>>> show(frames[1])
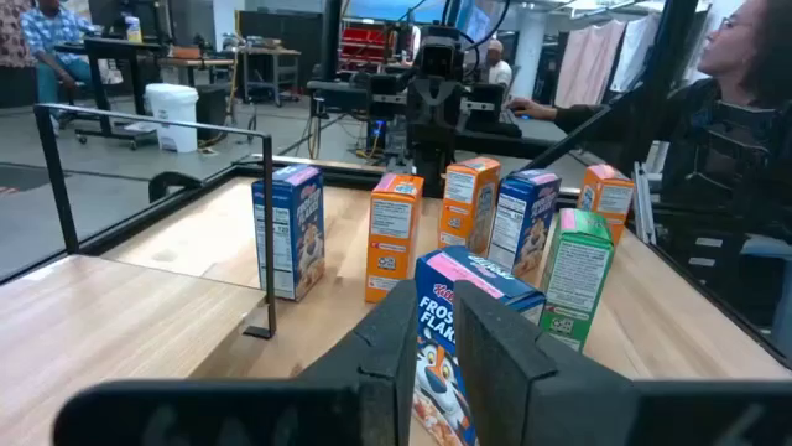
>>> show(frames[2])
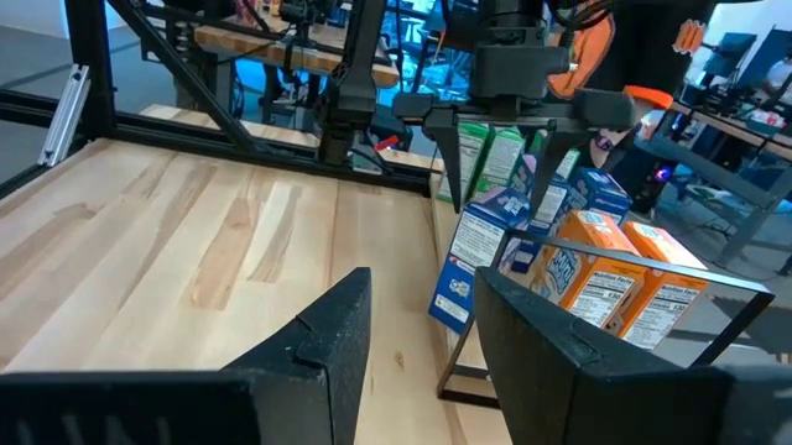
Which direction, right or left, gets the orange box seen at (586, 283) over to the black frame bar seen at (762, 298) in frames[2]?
Right
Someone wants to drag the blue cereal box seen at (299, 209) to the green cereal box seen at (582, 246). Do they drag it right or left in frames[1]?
Right
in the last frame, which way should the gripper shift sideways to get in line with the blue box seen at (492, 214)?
Right
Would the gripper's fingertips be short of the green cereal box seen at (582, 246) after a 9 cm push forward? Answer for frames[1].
Yes
